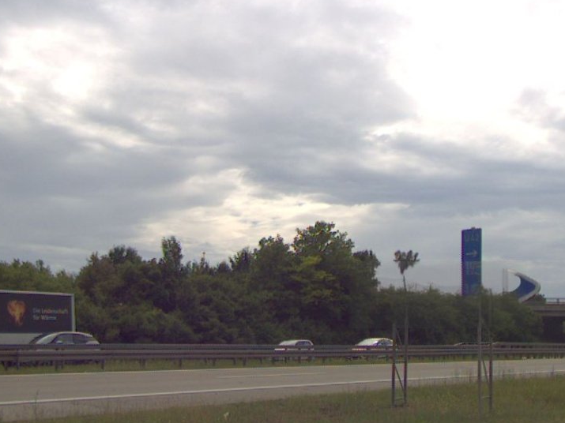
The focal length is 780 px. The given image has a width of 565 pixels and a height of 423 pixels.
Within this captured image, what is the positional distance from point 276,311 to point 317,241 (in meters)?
11.3

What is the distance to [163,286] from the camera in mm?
58889

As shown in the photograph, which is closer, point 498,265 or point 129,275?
point 498,265

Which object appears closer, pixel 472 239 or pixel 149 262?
pixel 472 239

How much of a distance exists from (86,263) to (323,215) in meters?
28.0

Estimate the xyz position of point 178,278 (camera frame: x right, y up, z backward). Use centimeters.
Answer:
(-834, -502, -6119)

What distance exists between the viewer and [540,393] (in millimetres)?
20714

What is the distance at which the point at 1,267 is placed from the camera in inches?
2018

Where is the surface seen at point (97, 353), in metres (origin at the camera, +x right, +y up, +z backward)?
(-6.61, -4.82, -26.98)

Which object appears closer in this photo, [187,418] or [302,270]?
[187,418]

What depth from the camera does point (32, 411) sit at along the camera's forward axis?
35.1 ft

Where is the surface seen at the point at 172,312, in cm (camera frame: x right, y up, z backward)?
(-792, -692, -5531)

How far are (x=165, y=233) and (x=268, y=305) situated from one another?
10747 millimetres

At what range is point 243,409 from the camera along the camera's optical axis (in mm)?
13424

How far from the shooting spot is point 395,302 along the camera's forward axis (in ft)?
53.2

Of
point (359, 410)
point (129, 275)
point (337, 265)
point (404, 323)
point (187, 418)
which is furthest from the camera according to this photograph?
point (404, 323)

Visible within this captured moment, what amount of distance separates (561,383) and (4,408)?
58.8ft

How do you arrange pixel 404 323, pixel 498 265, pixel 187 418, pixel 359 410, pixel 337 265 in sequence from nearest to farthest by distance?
1. pixel 187 418
2. pixel 359 410
3. pixel 498 265
4. pixel 337 265
5. pixel 404 323

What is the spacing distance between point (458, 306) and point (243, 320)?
48770mm

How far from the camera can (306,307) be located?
7278cm

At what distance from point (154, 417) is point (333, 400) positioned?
4915 millimetres

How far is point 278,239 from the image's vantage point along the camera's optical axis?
7173 centimetres

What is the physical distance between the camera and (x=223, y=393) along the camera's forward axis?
1514 cm
